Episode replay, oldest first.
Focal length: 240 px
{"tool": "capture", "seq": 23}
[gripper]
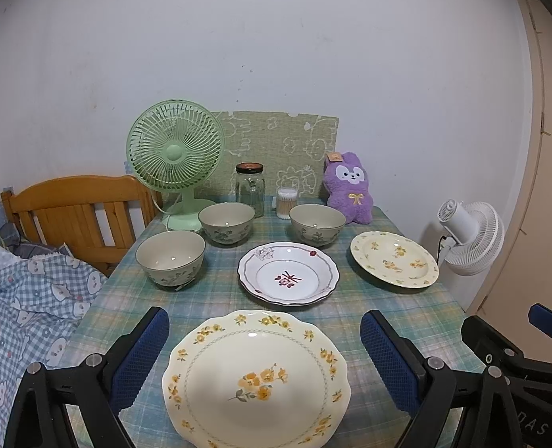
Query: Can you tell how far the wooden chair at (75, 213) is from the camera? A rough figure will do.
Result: 723 millimetres or so.
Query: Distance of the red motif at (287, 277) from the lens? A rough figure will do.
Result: About 447 millimetres from the camera.
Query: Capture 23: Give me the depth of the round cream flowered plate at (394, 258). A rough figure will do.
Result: It's 517 millimetres away.
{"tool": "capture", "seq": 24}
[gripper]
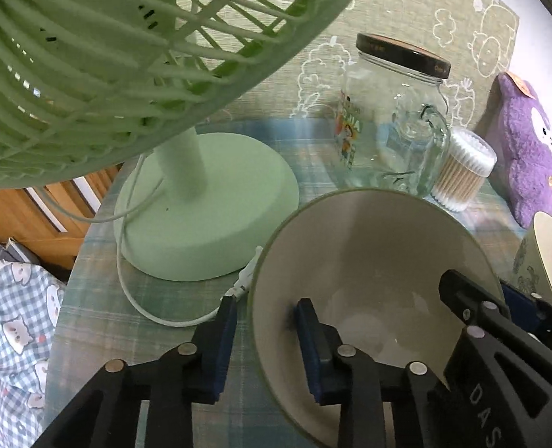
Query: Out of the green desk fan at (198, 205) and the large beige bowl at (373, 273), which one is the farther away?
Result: Looks like the green desk fan.
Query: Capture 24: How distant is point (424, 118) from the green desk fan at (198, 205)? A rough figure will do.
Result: I'd say 176 millimetres.
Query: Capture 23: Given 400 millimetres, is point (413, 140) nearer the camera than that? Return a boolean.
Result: false
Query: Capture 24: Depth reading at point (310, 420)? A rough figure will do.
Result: About 62 millimetres.
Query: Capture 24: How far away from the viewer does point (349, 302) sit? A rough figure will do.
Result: It's 140 millimetres away.
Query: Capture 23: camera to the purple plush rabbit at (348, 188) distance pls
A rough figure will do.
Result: Roughly 661 millimetres from the viewpoint.
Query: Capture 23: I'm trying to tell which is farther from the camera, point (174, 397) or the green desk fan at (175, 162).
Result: The green desk fan at (175, 162).
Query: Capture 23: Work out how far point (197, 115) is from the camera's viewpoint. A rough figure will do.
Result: About 461 millimetres.
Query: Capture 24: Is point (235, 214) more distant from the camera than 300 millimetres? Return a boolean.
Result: false
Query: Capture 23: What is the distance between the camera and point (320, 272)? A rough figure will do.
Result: Depth: 451 millimetres.
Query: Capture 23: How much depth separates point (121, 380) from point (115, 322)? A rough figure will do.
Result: My estimate is 255 millimetres.
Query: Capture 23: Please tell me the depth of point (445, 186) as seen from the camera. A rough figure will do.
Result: Maybe 803 millimetres.
